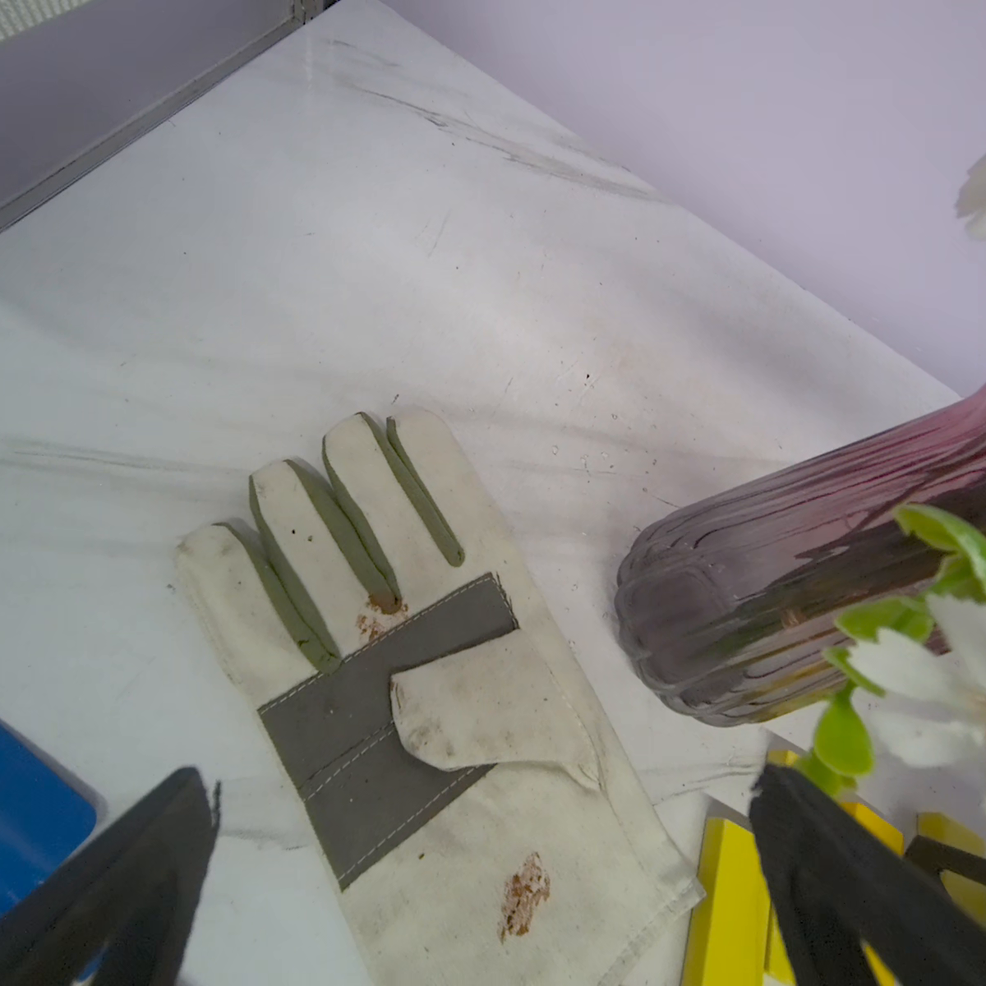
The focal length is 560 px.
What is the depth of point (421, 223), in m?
0.375
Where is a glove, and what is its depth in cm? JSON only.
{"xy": [507, 864], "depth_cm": 23.7}
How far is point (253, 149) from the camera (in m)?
0.354
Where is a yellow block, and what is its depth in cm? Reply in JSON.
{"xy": [726, 942], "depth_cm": 24.2}
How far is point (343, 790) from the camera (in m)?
0.225
